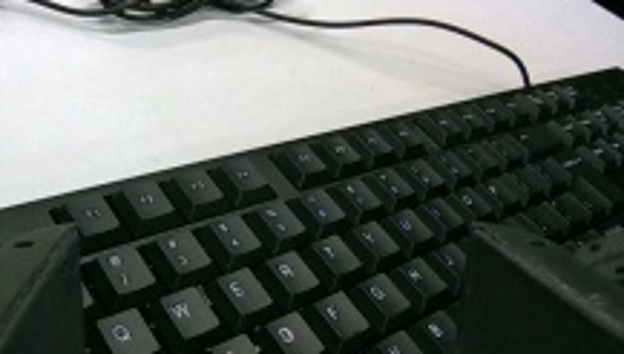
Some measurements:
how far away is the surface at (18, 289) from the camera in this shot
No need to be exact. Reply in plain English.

The surface at (18, 289) has a depth from the camera of 3 inches.

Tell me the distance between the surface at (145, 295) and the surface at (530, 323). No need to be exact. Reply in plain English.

The surface at (145, 295) and the surface at (530, 323) are 4 inches apart.

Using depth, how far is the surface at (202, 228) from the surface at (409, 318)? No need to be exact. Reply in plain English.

From the surface at (202, 228) to the surface at (409, 318) it is 3 inches.

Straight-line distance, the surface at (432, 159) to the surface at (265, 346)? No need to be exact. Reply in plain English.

A straight line from the surface at (432, 159) to the surface at (265, 346) would be 5 inches long.

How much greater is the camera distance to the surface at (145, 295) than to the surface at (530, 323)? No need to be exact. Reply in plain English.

Measured from the camera, the surface at (145, 295) sits behind the surface at (530, 323) by 3 inches.

